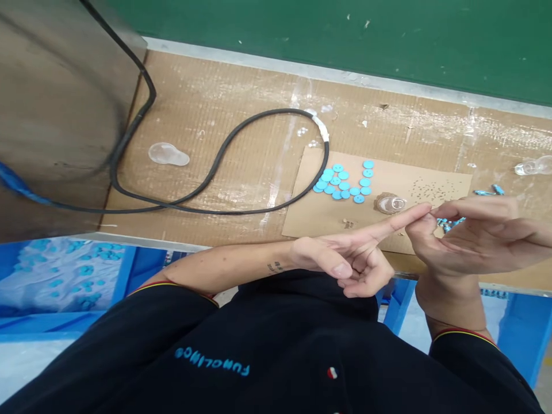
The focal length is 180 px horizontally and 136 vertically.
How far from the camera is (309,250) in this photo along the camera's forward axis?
0.481 ft

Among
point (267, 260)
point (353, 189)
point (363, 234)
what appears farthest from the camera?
point (353, 189)

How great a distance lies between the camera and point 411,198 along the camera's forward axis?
0.25 meters

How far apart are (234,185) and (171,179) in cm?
10.1

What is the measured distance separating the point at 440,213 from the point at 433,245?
0.04m

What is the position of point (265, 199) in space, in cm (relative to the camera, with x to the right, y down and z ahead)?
(-1.4, -1.6, 30.5)

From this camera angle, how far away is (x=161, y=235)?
0.34 m

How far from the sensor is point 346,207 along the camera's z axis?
27.2 cm

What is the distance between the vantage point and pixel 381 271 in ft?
0.43

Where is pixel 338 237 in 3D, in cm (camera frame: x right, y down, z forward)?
(5.9, 3.8, 16.4)

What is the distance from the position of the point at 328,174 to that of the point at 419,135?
0.18 meters

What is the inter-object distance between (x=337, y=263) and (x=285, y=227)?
17.1 centimetres

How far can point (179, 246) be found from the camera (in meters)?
0.34

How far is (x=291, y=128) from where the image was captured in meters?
0.29

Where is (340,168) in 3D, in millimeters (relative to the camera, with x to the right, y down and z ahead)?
(102, -82, 273)

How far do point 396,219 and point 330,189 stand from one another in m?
0.15

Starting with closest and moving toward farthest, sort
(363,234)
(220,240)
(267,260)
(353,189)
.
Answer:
1. (363,234)
2. (267,260)
3. (353,189)
4. (220,240)

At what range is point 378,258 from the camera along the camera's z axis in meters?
0.14

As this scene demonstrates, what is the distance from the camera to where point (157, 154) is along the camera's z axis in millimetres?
306

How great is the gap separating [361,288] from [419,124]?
13.32 inches

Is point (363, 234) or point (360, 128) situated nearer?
point (363, 234)
